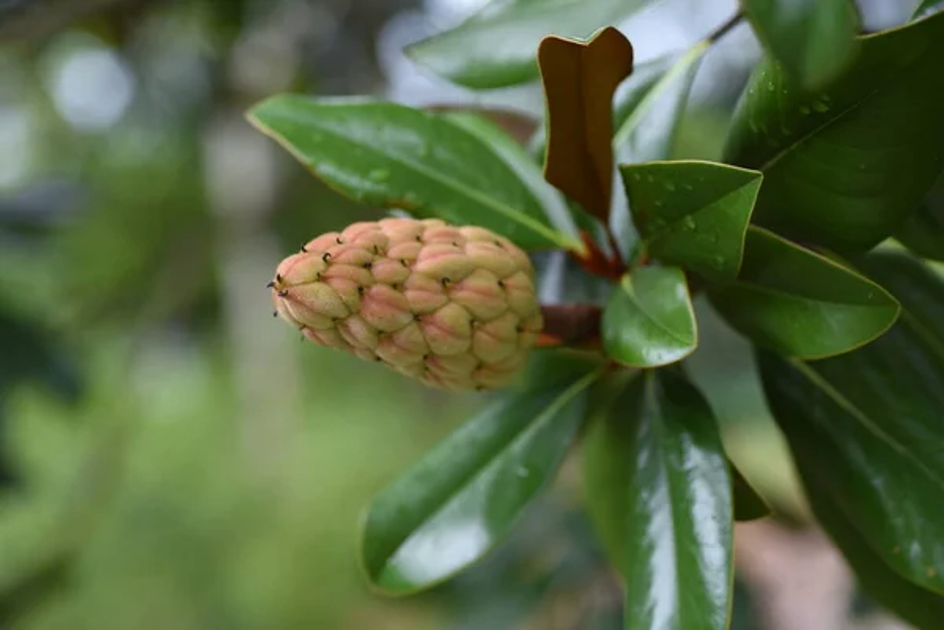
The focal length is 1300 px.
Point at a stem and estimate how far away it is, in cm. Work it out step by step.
Location: (571, 323)
Edges: (545, 325), (600, 322)
Size in the image = sqrt((600 - 545)**2 + (325 - 322)**2) = 55 px
Real size ~ 1.9 cm
Distance = focal length * real size / size in the image = 1300 * 1.9 / 55 = 44.9 cm
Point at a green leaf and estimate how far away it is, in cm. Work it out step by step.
Location: (408, 164)
Edges: (254, 107), (581, 246)
Size in the image = sqrt((581 - 254)**2 + (246 - 107)**2) = 355 px
Real size ~ 12.4 cm
Distance = focal length * real size / size in the image = 1300 * 12.4 / 355 = 45.4 cm
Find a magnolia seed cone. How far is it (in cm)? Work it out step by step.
Location: (417, 298)
Edges: (276, 276), (540, 323)
Size in the image = sqrt((540 - 276)**2 + (323 - 276)**2) = 268 px
Real size ~ 8.2 cm
Distance = focal length * real size / size in the image = 1300 * 8.2 / 268 = 39.8 cm
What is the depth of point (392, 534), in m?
0.46
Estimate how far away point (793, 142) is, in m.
0.38
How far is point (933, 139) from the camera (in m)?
0.36
